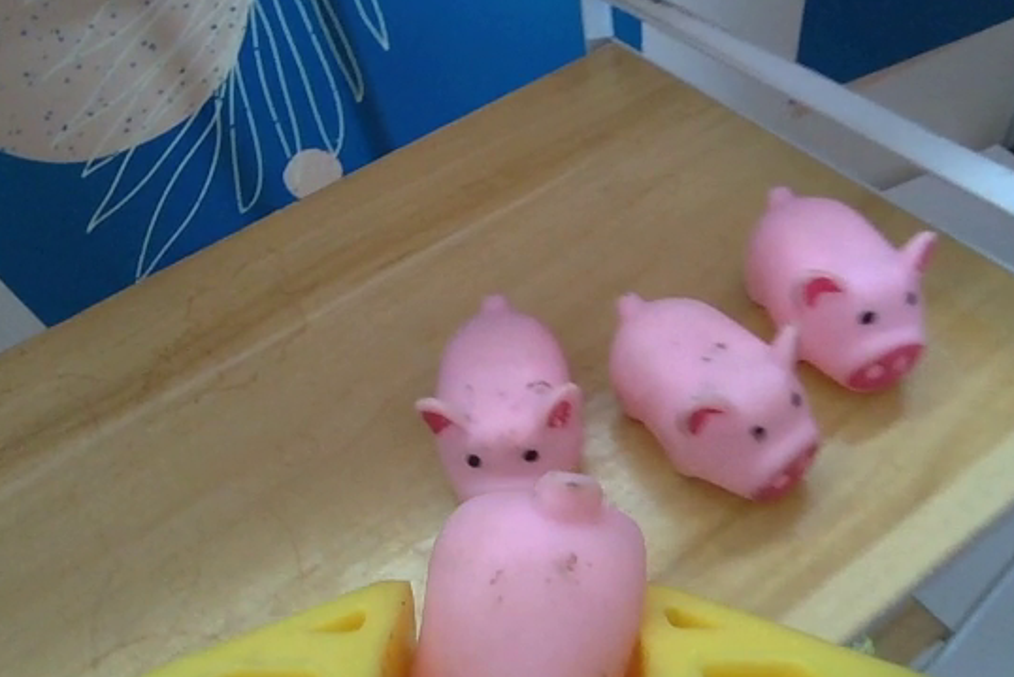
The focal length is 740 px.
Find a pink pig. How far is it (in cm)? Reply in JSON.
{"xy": [828, 278], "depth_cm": 15.2}
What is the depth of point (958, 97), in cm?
63.1
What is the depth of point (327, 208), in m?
0.24
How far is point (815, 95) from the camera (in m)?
0.20
